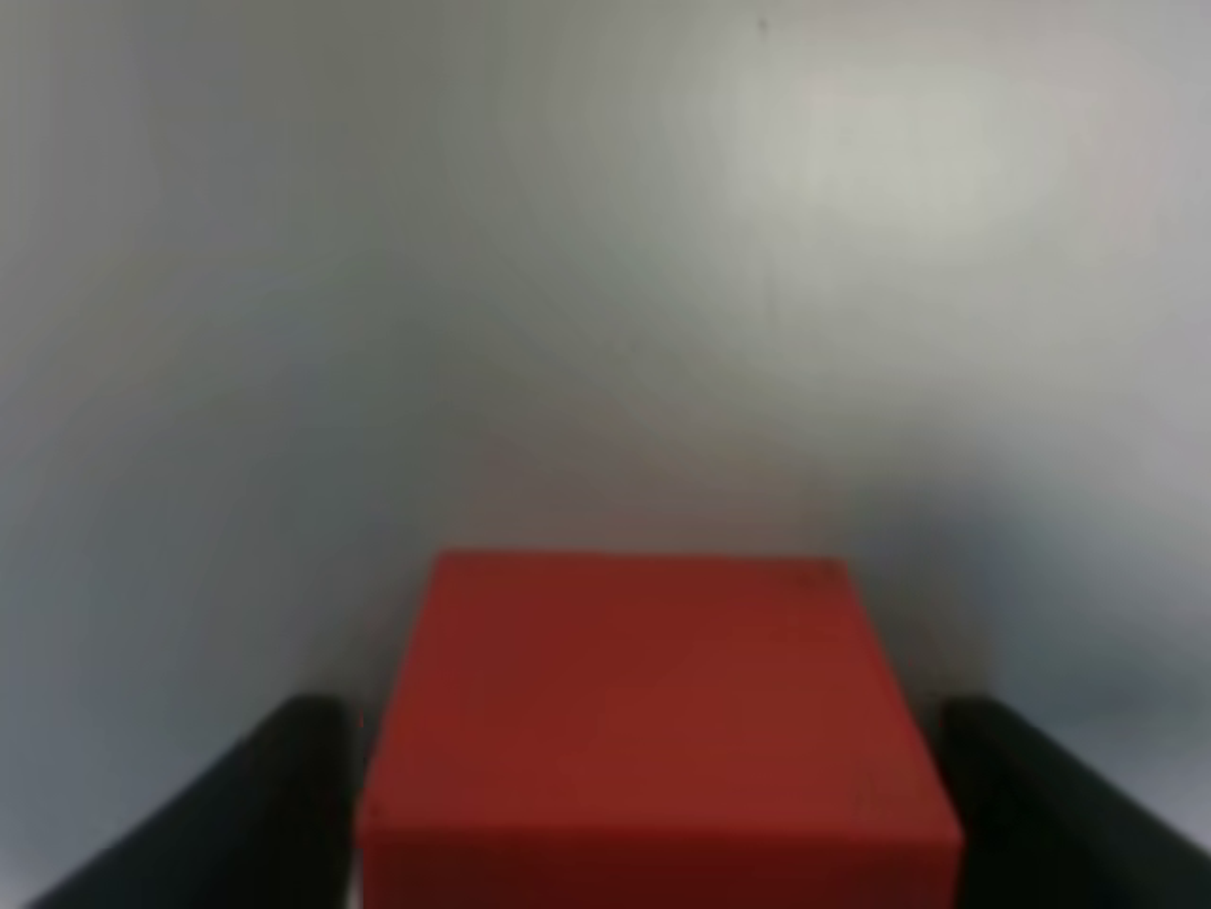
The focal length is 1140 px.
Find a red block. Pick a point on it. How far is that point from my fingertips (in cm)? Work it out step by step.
Where the fingertips would meet: pixel (647, 741), depth ≈ 12.4 cm
Red block: pixel (651, 720), depth ≈ 9.6 cm
Forward = object depth − fingertip depth = 9.6 − 12.4 = -2.8 cm
Right of the fingertips ≈ 0.0 cm
Down from the fingertips ≈ -0.8 cm
Distance = √(forward² + right² + down²) = √((-2.8)² + 0.0² + (-0.8)²) = 2.9 cm
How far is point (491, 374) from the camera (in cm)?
11.1
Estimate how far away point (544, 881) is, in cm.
8.6
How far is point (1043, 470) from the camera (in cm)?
11.6
